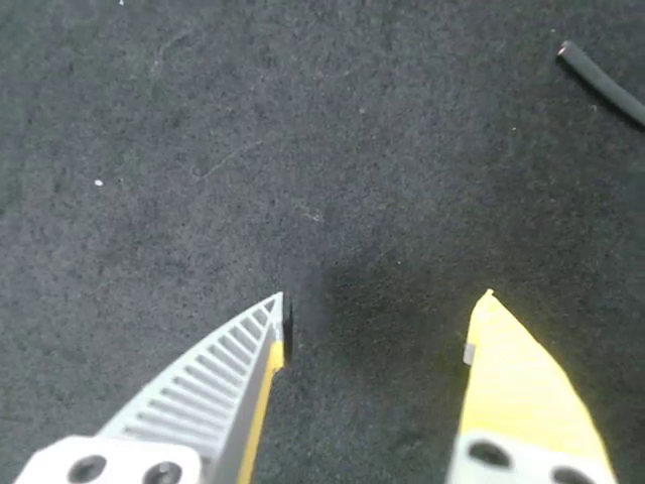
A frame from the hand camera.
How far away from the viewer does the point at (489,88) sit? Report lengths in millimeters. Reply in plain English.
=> The range from the camera to the point at (489,88) is 138mm.
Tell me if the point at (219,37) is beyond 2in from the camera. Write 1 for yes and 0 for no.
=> 1
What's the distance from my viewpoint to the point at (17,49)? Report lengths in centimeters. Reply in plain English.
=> The distance between the lens and the point at (17,49) is 13.6cm.
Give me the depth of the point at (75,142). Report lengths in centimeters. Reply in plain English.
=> The distance between the lens and the point at (75,142) is 13.9cm.
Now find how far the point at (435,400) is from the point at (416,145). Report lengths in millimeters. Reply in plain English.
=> The estimated distance from the point at (435,400) to the point at (416,145) is 81mm.
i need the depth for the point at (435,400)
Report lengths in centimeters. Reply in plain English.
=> Relative to the camera, the point at (435,400) sits at a depth of 14.7cm.
